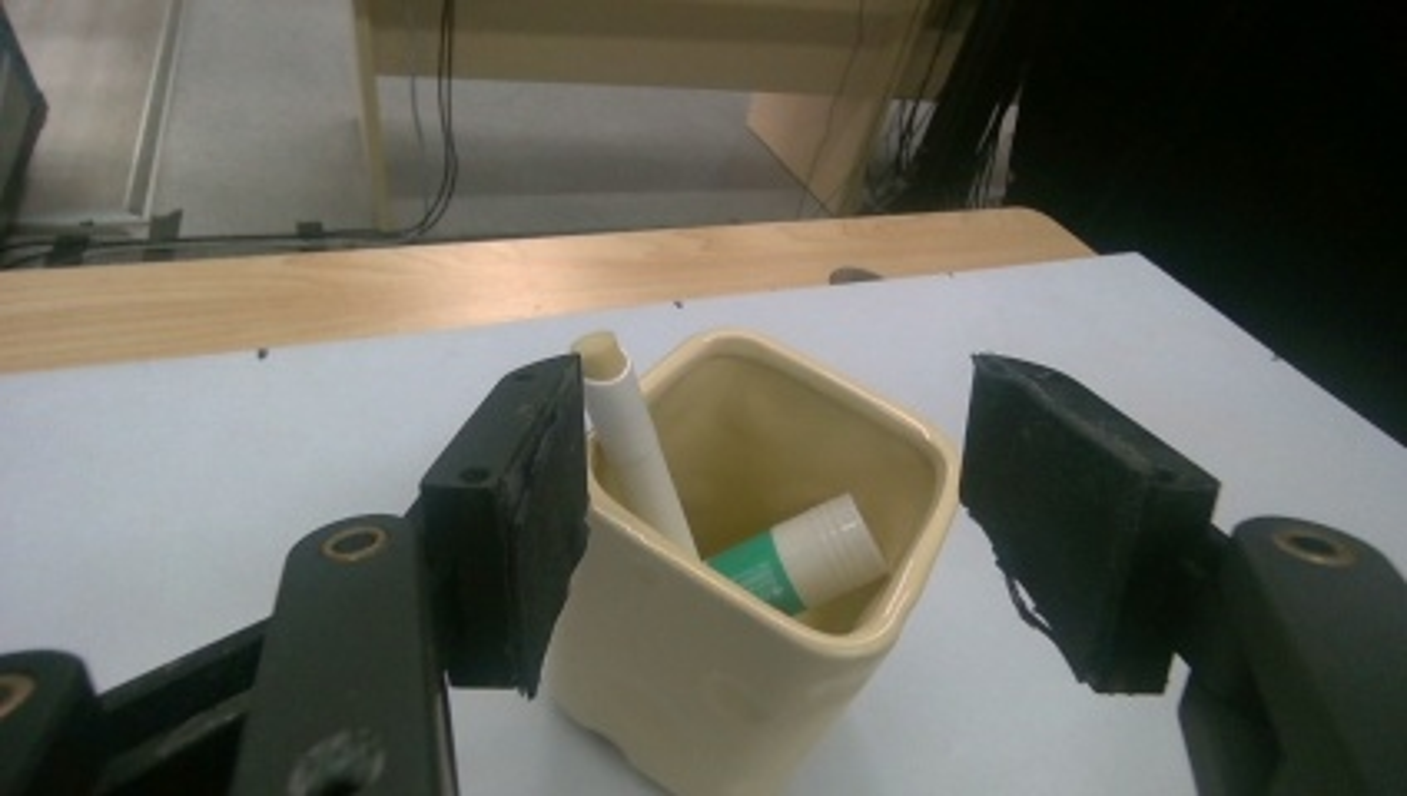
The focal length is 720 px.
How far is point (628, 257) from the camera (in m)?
0.459
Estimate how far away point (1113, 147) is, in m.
1.168
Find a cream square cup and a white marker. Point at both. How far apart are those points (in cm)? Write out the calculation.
Cream square cup: at (715, 681), depth ≈ 16.1 cm
White marker: at (618, 409), depth ≈ 15.4 cm
Difference in the image plane ≈ 6.4 cm
Depth difference = 16.1 − 15.4 = 0.7 cm
Straight-line distance = √(difference in the image plane² + depth difference²) = √(6.4² + 0.7²) = 6.4 cm
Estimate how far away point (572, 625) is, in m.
0.186
